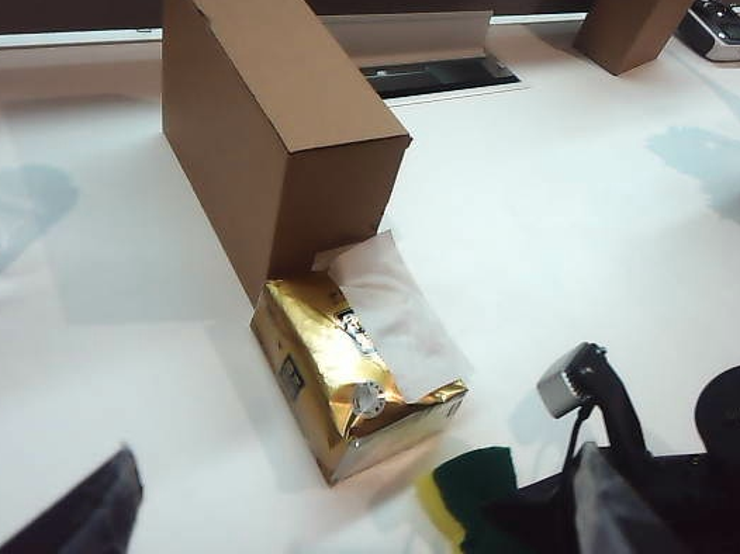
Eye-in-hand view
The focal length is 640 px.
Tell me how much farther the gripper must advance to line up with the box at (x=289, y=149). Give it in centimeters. Roughly 29.2 centimeters ahead of the tips.
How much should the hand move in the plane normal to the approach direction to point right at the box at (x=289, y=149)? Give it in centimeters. To line the gripper up with the box at (x=289, y=149) in its own frame, it should move 7.2 centimeters to the left and 7.1 centimeters down.
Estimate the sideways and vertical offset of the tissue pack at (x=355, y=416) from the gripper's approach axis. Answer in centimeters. It's 3.3 centimeters to the left and 22.6 centimeters down in the gripper's frame.
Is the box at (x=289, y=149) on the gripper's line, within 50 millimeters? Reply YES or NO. NO
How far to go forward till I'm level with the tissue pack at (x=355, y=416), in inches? Roughly 8.9 inches ahead of the tips.
